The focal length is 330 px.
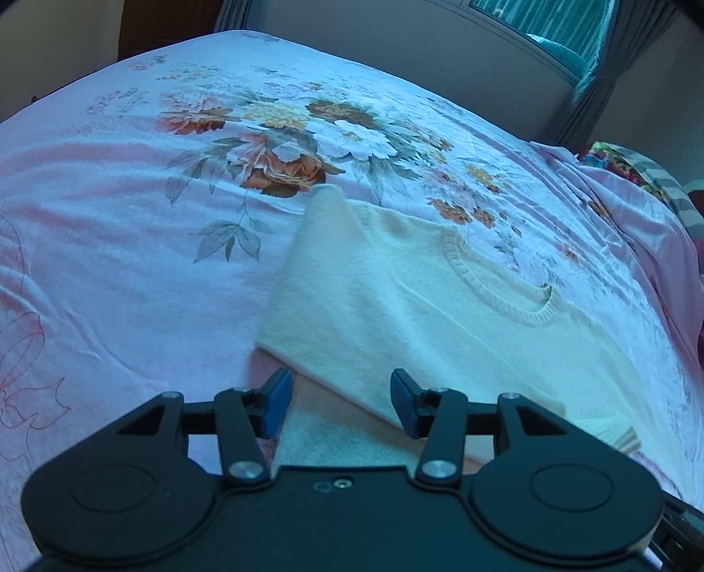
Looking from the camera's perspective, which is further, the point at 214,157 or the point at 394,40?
the point at 394,40

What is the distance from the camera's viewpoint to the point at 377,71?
2.867 feet

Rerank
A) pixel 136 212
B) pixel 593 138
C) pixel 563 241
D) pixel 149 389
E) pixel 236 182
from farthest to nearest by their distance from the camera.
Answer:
pixel 593 138, pixel 563 241, pixel 236 182, pixel 136 212, pixel 149 389

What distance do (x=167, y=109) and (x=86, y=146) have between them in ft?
0.447

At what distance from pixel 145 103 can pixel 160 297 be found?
358 millimetres

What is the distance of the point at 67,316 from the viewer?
0.167 metres

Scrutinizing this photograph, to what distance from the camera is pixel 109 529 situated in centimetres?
3.5

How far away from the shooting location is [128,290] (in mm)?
198

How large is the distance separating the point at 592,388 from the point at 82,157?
2.083 feet

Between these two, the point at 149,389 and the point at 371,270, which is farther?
the point at 371,270

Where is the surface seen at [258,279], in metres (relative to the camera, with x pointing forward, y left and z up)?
(0.241, 0.065, 0.014)

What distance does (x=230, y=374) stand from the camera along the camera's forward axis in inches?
7.45

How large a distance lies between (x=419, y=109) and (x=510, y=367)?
0.674 metres

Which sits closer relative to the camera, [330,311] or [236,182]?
[330,311]

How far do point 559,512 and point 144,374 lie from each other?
0.206 meters

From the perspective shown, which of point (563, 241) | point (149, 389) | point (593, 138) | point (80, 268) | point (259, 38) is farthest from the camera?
point (593, 138)

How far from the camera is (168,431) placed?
0.070 metres

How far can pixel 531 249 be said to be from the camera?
41.6 centimetres

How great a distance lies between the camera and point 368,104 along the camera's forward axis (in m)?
0.571

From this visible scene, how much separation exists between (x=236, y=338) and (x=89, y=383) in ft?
0.344

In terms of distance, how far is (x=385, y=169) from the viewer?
399mm

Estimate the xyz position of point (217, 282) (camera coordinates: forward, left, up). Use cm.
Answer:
(22.8, 9.2, 1.2)

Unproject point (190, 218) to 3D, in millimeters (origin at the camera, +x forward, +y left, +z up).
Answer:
(256, 133, 69)
